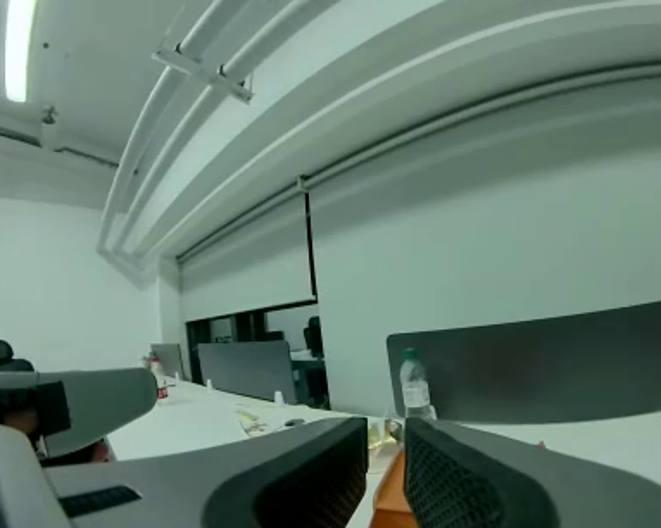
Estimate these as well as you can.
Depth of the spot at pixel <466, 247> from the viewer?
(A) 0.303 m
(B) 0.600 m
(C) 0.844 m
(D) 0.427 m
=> C
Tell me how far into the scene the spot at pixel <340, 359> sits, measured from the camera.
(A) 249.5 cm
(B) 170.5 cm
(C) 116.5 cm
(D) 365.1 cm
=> C
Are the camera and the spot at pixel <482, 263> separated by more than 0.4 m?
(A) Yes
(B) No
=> A
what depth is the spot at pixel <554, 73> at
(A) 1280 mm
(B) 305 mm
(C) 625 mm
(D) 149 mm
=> C
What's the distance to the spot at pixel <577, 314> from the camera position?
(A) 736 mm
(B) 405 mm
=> B
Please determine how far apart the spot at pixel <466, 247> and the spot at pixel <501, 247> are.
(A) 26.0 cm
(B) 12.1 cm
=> B
